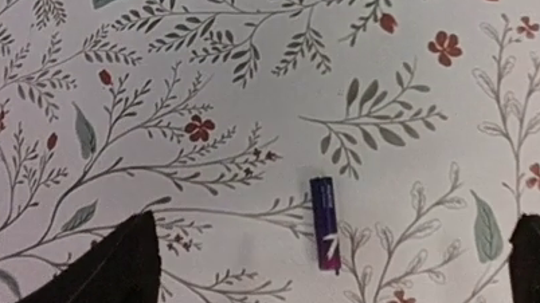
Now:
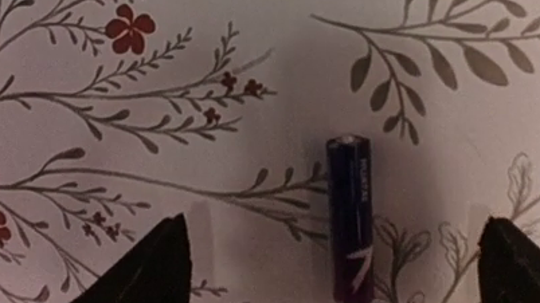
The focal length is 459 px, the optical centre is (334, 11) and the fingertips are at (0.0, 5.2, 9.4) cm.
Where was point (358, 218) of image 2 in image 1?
[328, 217]
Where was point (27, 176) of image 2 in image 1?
[129, 217]
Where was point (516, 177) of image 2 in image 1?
[415, 195]
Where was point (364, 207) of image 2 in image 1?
[331, 210]
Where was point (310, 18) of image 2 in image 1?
[298, 118]
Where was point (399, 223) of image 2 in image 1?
[353, 224]
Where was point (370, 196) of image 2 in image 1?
[334, 206]
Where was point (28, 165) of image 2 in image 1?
[130, 210]
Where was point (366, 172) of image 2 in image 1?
[330, 192]
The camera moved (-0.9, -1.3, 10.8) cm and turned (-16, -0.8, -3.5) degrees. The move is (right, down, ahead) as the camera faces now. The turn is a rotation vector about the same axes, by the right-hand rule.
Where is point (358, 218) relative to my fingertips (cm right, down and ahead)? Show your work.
Match in image 1: (328, 217)
Lens distortion: significant, but it mostly cancels in the depth
Corrected for the turn = (328, 217) rotated by (16, 0.8, 3.5) degrees = (327, 76)
Disparity in y = 76 - 218 = -142 px
Pixels from centre = 76 - 11 = 65 px
Depth = (focal length × move down - pixels from centre × move ahead) / disparity = (459 × (-1.3) - 65 × 10.8) / (-142) = (-596.7 - 702) / (-142) = -1298.7 / (-142) = 9.1 cm
Right of the camera ≈ 0.5 cm
Down from the camera ≈ 4.4 cm
From the fingertips = (right, down, depth) - fingertips = (0.5, 4.4, 9.1) - (0.0, 5.2, 9.4) = (0.5, -0.8, -0.3) cm
Between the fingers? yes
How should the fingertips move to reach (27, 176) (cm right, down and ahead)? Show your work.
Match in image 1: (129, 217)
Lens distortion: too large to triangulate
Estimated depth ≈ 11.6 cm
Right of the camera ≈ -9.6 cm
Down from the camera ≈ 5.2 cm
From the fingertips = (right, down, depth) - fingertips = (-9.6, 5.2, 11.6) - (0.0, 5.2, 9.4) = (-9.6, 0.0, 2.2) cm
Between the fingers? no
